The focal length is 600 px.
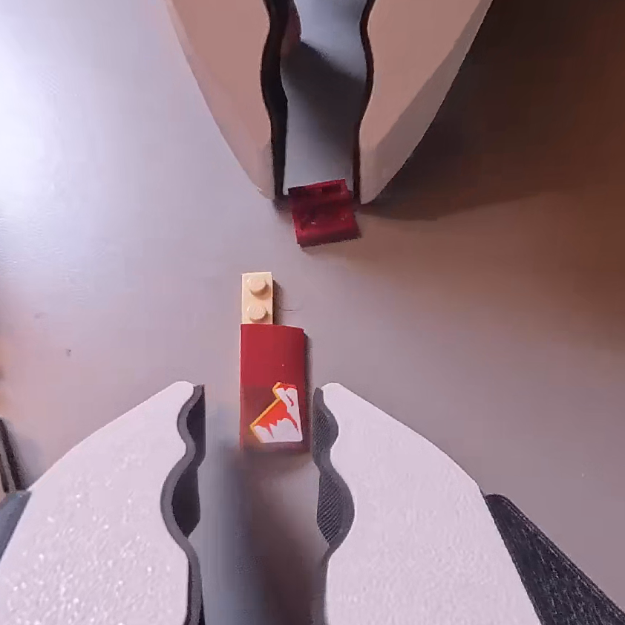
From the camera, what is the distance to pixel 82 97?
19.6 cm

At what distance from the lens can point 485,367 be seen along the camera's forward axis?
0.512 feet

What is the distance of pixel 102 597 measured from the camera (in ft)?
0.224

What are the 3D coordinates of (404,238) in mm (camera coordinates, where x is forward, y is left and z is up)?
(173, -23, 17)

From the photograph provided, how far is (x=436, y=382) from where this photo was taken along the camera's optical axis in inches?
6.07

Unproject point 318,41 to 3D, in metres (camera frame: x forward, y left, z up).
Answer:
(0.204, 0.000, 0.078)

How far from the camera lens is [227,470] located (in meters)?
0.143

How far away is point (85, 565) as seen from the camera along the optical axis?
0.239ft

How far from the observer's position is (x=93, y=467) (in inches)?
3.68

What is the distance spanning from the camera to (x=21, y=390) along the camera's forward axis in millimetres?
153

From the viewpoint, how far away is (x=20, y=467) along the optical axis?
0.143 meters
